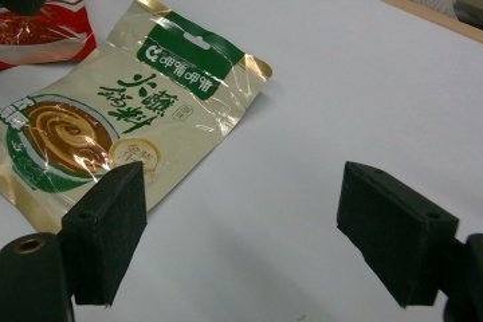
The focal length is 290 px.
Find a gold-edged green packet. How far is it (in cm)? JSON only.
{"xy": [148, 103], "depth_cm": 20.1}
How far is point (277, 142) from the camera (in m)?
0.199
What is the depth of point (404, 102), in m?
0.236
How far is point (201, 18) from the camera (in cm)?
28.6
